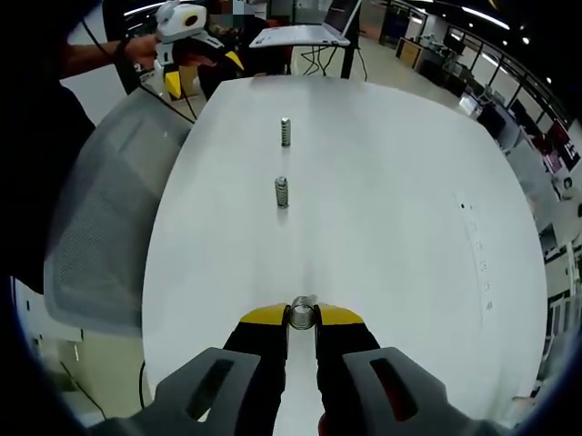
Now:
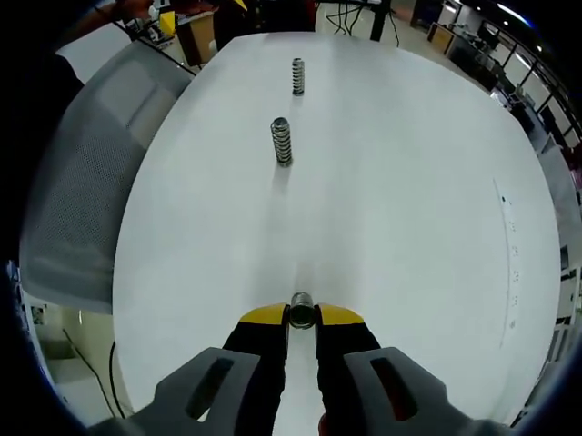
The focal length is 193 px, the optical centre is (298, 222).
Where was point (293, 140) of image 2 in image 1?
[286, 187]
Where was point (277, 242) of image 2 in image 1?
[285, 263]
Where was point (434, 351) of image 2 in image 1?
[415, 332]
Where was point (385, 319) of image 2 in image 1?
[369, 310]
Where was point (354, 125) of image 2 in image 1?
[331, 169]
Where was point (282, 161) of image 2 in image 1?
[281, 204]
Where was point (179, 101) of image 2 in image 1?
[183, 149]
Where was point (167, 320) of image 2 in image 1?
[201, 333]
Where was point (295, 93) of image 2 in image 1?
[283, 145]
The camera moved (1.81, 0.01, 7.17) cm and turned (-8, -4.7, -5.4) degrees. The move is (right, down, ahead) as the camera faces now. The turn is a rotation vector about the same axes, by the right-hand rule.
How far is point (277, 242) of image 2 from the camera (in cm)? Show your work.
Same point in image 1: (285, 263)
Lens distortion: small
With the camera's turn undone = (285, 263) rotated by (8, 4.7, 5.4) degrees = (298, 235)
Parallax in x = 298 - 277 = 21 px
Pixels from centre = 298 - 298 = 0 px
Depth = (focal length * move right - pixels from centre * move ahead) / parallax = (193 * 1.81 - 0 * 7.17) / 21 = (349.33 - 0) / 21 = 349.33 / 21 = 16.6 cm
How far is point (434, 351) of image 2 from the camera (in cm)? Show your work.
Same point in image 1: (415, 332)
Lens distortion: too large to triangulate
Estimated depth: about 13.2 cm
